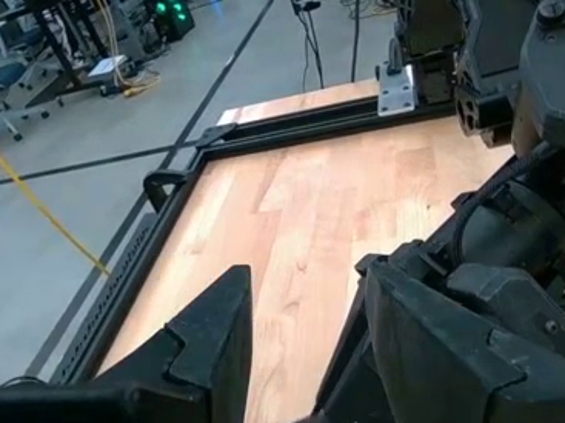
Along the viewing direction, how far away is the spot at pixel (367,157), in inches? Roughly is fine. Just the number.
26
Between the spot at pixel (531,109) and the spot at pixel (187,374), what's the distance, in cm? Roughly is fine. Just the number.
21
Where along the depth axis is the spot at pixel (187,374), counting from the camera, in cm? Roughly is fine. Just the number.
6
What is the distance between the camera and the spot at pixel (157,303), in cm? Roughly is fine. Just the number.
56
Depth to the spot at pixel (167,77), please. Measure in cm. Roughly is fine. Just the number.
406
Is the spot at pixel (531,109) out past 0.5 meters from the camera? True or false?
False.
